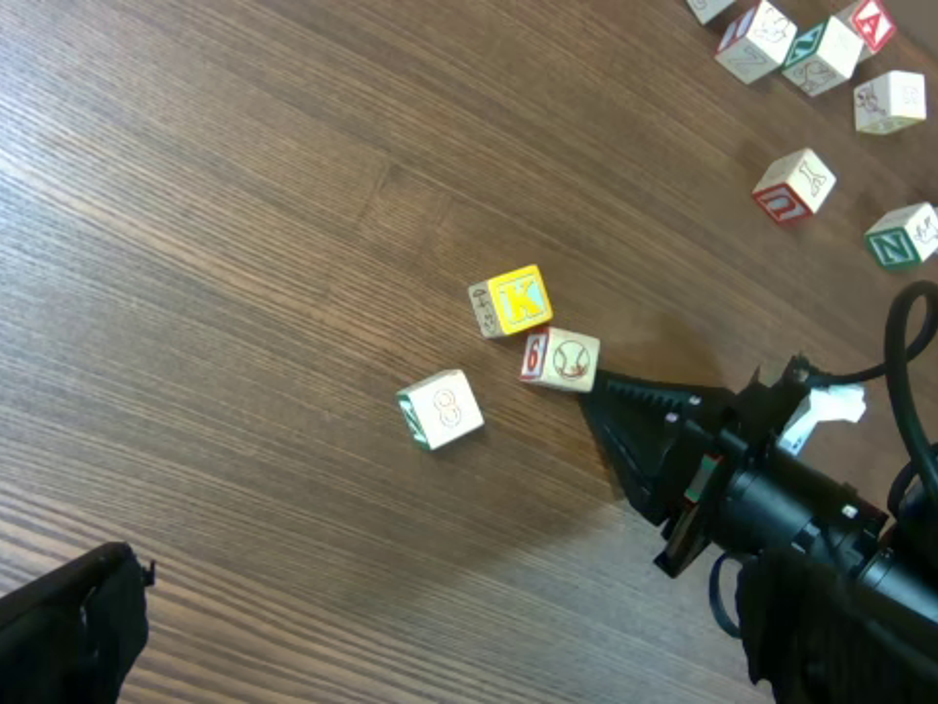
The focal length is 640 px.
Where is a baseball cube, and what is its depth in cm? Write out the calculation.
Position in the image: (559, 358)
Endpoints: (526, 352), (595, 366)
Apparent span = √((595 − 526)² + (366 − 352)²) = 70 px
Actual span ≈ 3.7 cm
Depth = focal length × actual span / apparent span = 640 × 3.7 / 70 = 33.8 cm
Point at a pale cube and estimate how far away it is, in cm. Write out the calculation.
Position in the image: (442, 413)
Endpoints: (409, 423), (471, 395)
Apparent span = √((471 − 409)² + (423 − 395)²) = 68 px
Actual span ≈ 3.3 cm
Depth = focal length × actual span / apparent span = 640 × 3.3 / 68 = 31.1 cm
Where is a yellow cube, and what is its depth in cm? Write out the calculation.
Position in the image: (512, 306)
Endpoints: (475, 314), (544, 291)
Apparent span = √((544 − 475)² + (314 − 291)²) = 73 px
Actual span ≈ 3.8 cm
Depth = focal length × actual span / apparent span = 640 × 3.8 / 73 = 33.3 cm
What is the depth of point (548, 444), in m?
0.36
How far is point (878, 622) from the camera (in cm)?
7.0
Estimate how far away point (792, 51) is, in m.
0.41
